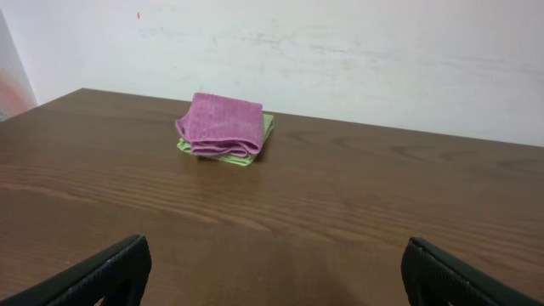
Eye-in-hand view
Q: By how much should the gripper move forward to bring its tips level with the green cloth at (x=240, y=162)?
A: ~31.5 cm
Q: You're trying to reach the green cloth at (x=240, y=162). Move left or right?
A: left
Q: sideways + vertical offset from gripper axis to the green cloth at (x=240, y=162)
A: left 5.3 cm, down 13.3 cm
